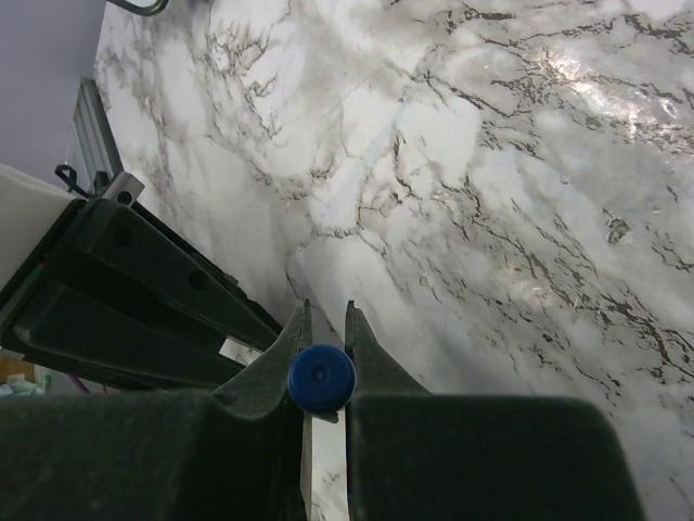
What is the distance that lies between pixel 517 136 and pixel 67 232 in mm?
162

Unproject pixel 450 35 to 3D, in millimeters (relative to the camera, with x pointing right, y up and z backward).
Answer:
(38, 87, -162)

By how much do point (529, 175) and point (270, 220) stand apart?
0.15 metres

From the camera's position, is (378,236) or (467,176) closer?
(467,176)

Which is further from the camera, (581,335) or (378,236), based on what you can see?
(378,236)

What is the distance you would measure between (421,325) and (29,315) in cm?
13.9

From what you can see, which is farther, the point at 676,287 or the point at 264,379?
the point at 676,287

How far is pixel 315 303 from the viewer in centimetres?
21.9

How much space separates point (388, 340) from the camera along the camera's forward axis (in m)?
0.18

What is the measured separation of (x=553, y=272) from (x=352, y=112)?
0.386 feet

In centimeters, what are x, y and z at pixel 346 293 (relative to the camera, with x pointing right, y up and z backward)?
(-0.2, -1.5, -20.2)

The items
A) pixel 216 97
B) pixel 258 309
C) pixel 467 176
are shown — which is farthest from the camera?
pixel 216 97

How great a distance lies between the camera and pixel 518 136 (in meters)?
0.14

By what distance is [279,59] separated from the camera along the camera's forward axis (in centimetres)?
24.6

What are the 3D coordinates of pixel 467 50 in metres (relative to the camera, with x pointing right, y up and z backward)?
(0.044, 0.078, -0.156)

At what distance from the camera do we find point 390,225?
183mm

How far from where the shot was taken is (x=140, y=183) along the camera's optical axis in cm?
17.5

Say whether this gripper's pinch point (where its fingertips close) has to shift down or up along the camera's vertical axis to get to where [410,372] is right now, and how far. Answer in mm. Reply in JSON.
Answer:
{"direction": "down", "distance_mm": 25}

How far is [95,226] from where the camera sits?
15.1 centimetres

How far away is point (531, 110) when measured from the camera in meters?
0.14

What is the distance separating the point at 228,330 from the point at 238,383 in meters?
0.10

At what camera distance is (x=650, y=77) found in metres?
0.12

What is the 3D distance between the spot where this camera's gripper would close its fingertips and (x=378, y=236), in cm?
5.3

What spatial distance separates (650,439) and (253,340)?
0.452 ft

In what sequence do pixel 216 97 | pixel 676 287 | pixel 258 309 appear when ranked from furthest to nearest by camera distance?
pixel 216 97 → pixel 258 309 → pixel 676 287

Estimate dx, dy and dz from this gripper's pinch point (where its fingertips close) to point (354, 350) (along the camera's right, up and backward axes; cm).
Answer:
(0.7, -0.1, 4.8)

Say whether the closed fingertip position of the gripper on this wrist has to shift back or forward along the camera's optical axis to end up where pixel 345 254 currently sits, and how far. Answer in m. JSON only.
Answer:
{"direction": "forward", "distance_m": 0.054}
